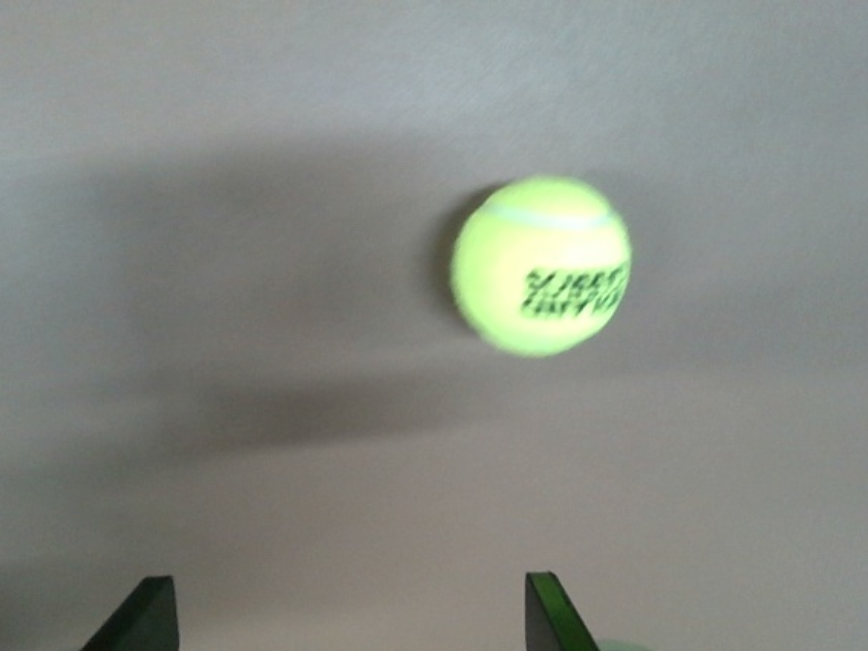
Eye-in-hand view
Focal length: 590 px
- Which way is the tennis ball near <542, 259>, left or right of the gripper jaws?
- Right
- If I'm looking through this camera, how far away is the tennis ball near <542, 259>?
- 0.208 metres
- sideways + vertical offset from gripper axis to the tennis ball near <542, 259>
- 0.065 metres right, 0.093 metres up
